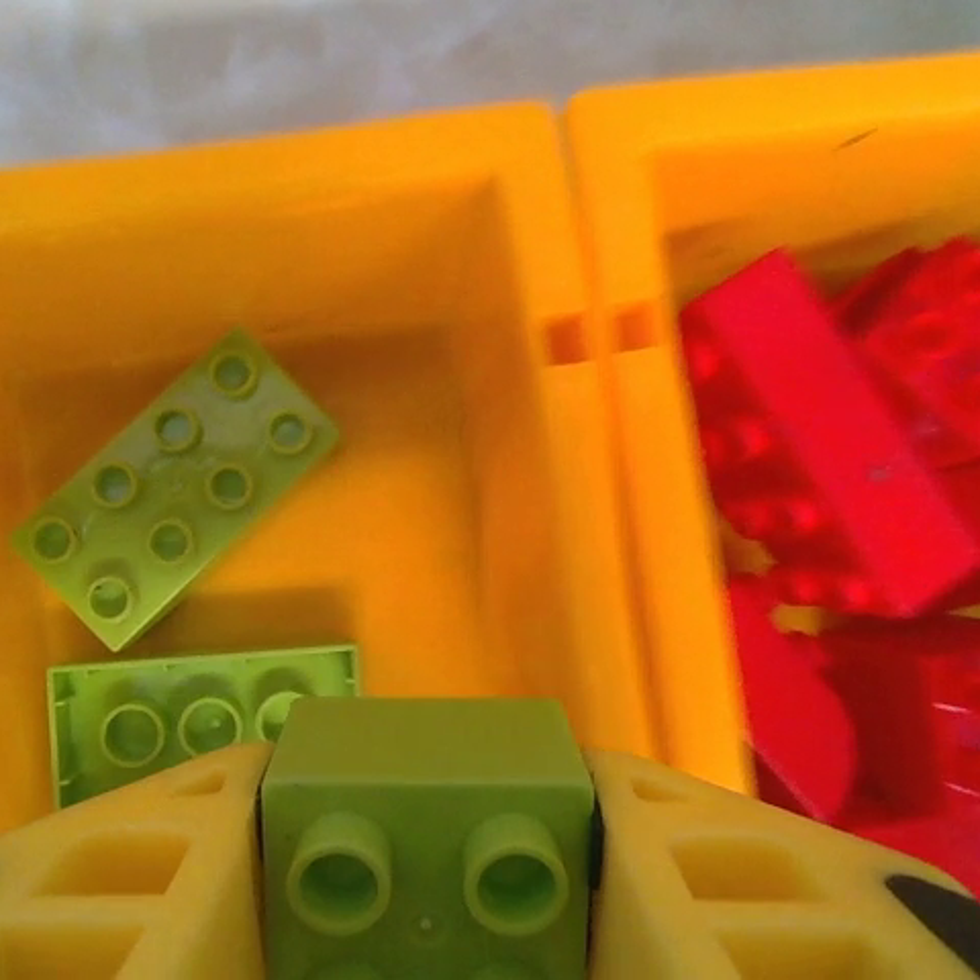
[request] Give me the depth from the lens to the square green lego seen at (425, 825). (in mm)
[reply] Close to 74 mm.
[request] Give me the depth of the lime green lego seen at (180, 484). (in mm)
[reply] Close to 161 mm.
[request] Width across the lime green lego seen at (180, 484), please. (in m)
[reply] I'd put it at 0.031 m.
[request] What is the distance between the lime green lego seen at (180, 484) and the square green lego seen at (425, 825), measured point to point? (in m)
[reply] About 0.105 m.
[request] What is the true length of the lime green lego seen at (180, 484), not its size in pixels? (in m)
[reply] It's 0.062 m long.
